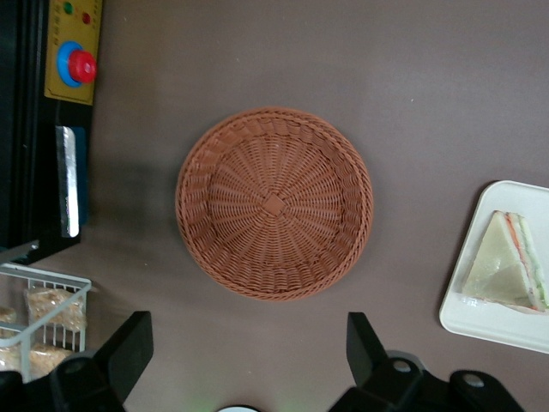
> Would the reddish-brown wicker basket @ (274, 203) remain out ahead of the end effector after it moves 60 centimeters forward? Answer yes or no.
No
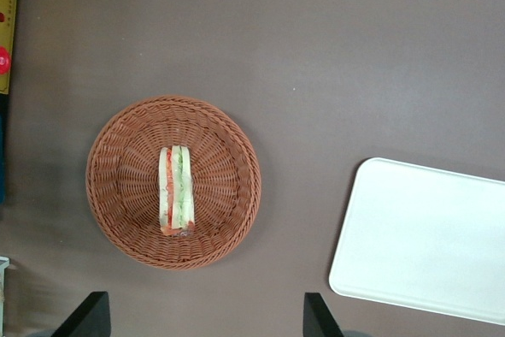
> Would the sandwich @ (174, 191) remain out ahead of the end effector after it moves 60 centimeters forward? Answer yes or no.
No
